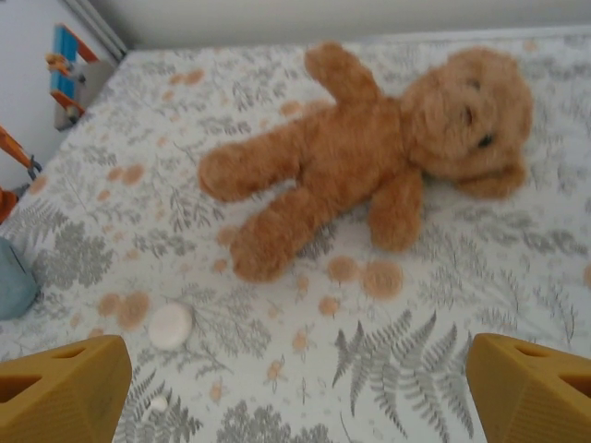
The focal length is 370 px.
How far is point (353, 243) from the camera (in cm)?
37.5
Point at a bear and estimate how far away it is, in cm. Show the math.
Position in the image: (369, 157)
Edge pixels: (199, 183), (532, 109)
Size in the image = sqrt((532 - 199)^2 + (183 - 109)^2) = 341 px
True size: about 30.4 cm
Distance from the camera = focal length * true size / size in the image = 370 * 30.4 / 341 = 33.0 cm
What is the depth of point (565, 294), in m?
0.290
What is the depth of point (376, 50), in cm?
50.0
